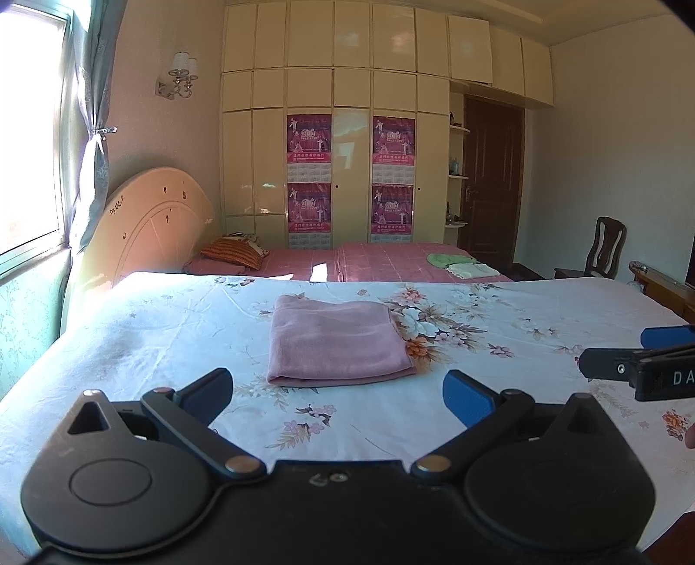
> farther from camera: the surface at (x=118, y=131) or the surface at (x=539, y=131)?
The surface at (x=539, y=131).
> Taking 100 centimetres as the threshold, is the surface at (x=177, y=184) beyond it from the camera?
Yes.
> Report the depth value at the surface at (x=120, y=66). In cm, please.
92.3 centimetres.
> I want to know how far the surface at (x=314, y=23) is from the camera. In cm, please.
208.7 centimetres.
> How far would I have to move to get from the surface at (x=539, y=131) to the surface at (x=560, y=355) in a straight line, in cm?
352.6 centimetres.
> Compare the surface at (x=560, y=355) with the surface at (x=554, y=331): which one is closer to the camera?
The surface at (x=560, y=355).
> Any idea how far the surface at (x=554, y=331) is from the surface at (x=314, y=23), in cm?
296.0 centimetres.
